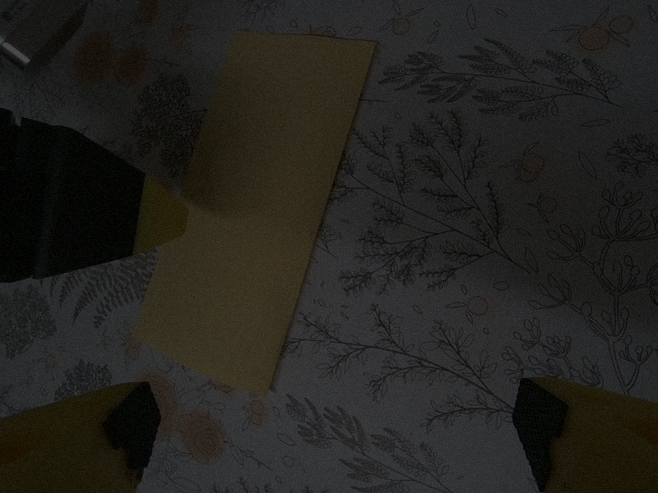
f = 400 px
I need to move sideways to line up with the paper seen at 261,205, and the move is 0.041 metres left.
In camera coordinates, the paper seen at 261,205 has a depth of 0.232 metres.
